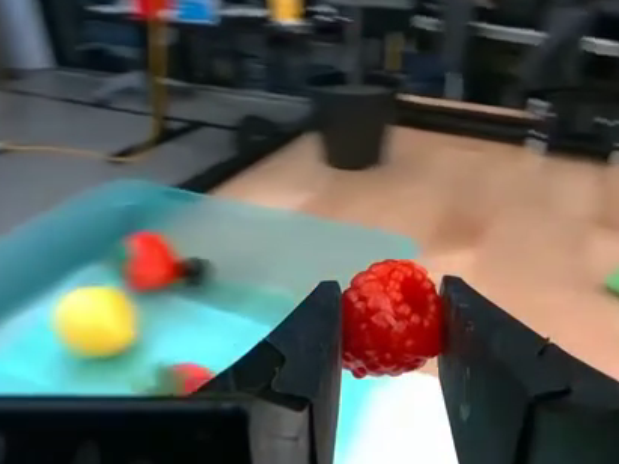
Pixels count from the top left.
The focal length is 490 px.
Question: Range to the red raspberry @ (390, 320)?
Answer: 9.4 centimetres from the camera.

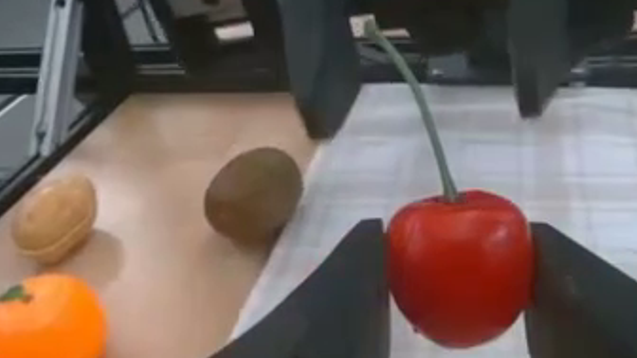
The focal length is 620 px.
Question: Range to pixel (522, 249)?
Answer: 9.1 centimetres from the camera.

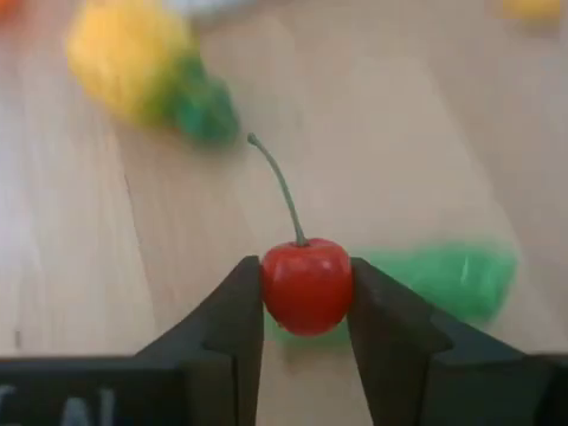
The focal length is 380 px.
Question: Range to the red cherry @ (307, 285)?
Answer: 9.0 centimetres from the camera.

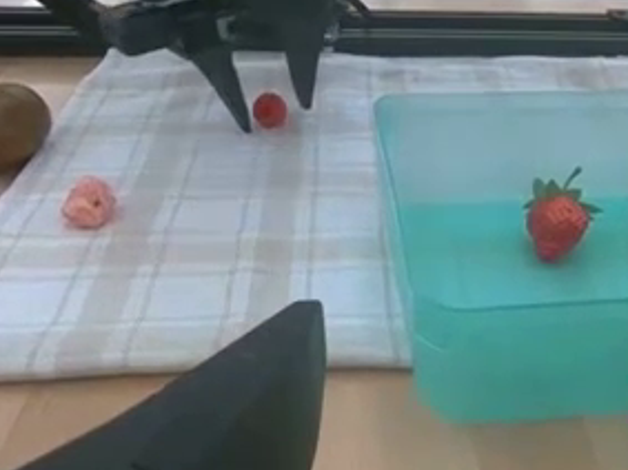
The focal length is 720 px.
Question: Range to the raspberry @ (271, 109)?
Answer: 50.9 centimetres from the camera.

